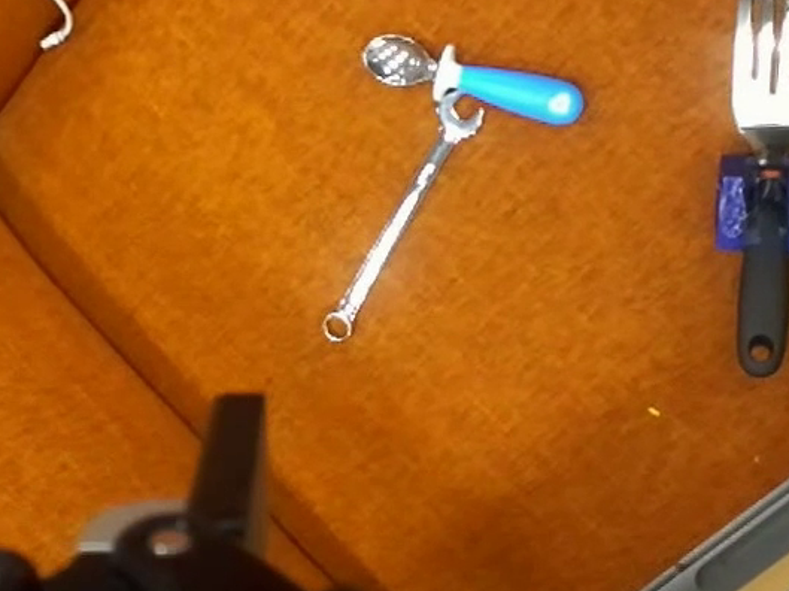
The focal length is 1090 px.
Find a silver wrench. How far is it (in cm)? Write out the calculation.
Pixel: (457, 127)
Endpoints: (339, 342), (458, 115)
Apparent size = sqrt((458 - 339)**2 + (342 - 115)**2) = 256 px
Actual size ~ 16.4 cm
Depth = focal length * actual size / apparent size = 1090 * 16.4 / 256 = 69.8 cm
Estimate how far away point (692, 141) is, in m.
0.629
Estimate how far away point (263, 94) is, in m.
0.697
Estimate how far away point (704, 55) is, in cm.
62.2
